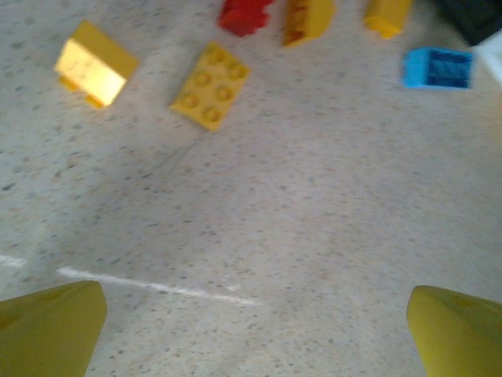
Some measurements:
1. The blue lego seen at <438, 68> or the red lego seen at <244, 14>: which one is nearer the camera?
The red lego
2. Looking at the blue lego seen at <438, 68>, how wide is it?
Roughly 3 cm
